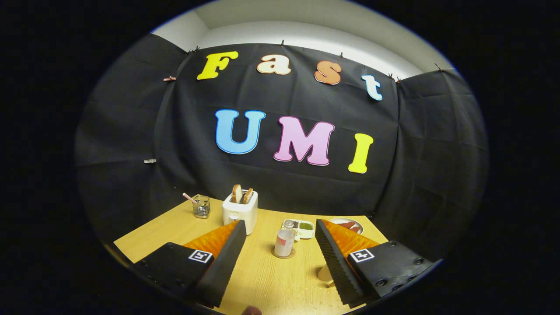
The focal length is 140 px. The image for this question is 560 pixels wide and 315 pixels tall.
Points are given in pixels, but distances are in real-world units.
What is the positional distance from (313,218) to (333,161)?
424mm

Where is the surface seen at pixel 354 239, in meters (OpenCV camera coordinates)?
(0.058, 0.072, 0.090)

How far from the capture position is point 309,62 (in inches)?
30.20

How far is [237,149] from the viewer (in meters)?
0.84

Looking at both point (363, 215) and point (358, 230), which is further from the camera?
point (363, 215)

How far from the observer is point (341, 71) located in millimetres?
788

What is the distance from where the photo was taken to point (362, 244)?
0.262 ft

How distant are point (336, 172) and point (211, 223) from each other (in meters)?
0.81

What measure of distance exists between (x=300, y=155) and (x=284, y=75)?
24.69 inches

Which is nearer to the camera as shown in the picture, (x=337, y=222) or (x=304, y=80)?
(x=337, y=222)

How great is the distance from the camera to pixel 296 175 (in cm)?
88.1

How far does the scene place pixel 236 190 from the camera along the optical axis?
0.58m

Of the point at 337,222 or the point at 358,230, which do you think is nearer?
the point at 358,230

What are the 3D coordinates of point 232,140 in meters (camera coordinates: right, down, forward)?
(-0.313, -0.159, 0.829)

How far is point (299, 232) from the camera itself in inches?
22.84

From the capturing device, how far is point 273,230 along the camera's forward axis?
0.60 m

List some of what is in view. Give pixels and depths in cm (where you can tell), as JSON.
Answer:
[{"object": "wooden table", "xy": [267, 280]}, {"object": "coaster", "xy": [288, 256], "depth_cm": 41.1}]

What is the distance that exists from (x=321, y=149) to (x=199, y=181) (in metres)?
0.85
